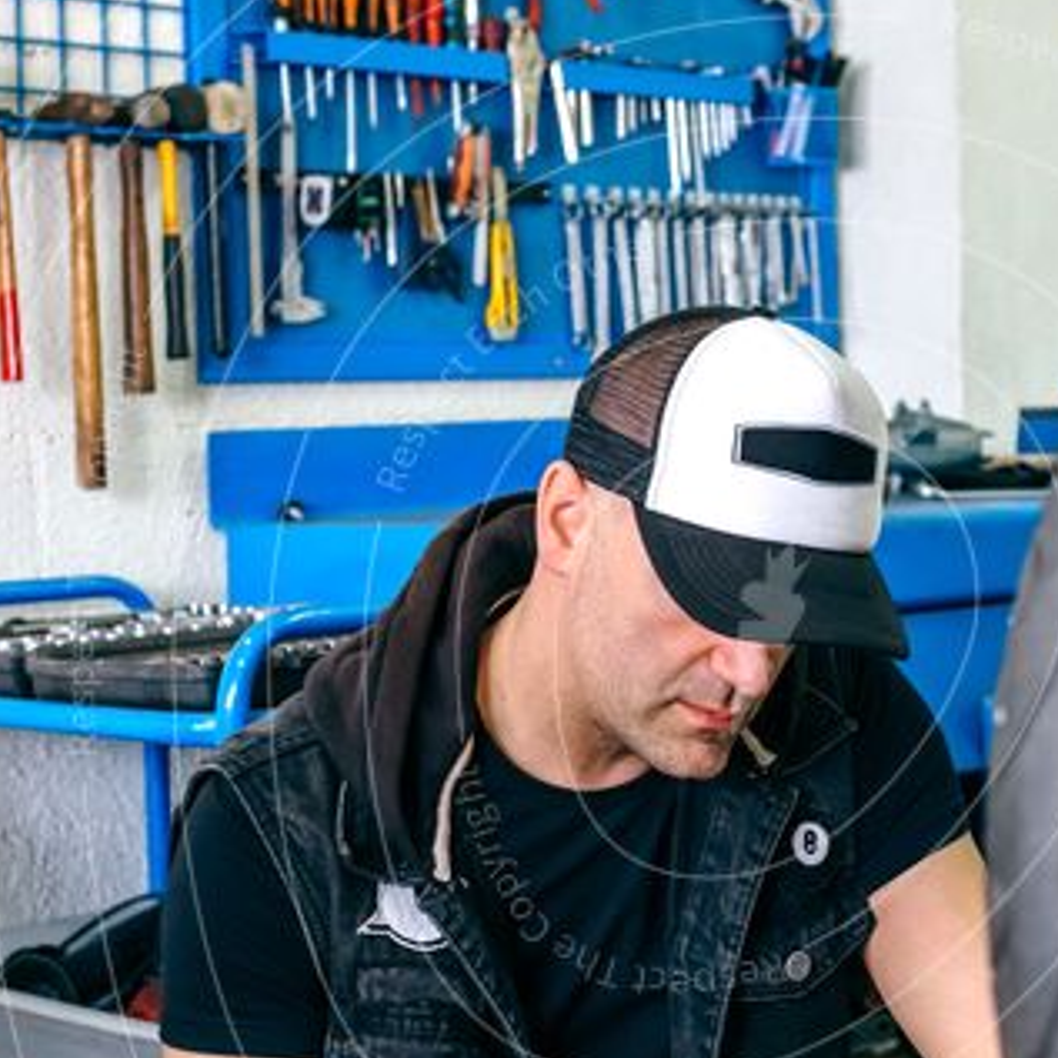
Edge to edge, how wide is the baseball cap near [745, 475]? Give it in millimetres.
182
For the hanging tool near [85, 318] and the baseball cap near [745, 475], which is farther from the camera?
hanging tool
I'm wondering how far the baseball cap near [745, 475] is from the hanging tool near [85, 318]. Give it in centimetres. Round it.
154
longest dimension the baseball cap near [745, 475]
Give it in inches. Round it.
11
